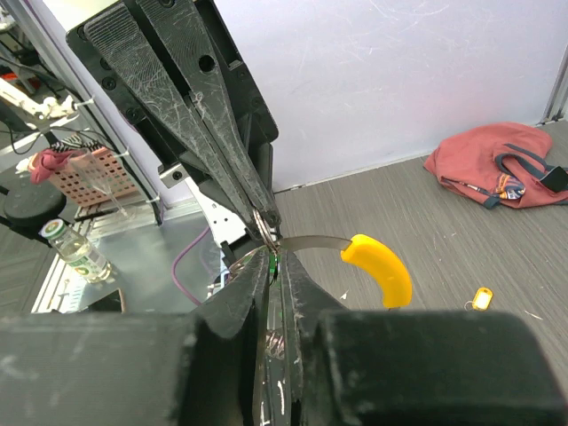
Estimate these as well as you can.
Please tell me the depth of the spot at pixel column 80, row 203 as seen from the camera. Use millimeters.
1016 mm

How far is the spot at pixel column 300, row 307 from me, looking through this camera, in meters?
0.084 m

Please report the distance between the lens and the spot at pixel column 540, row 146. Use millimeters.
718 mm

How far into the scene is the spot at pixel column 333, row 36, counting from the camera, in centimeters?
67.9 cm

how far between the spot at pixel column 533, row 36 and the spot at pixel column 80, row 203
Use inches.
47.2 in

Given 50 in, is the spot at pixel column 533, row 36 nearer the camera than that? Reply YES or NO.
YES

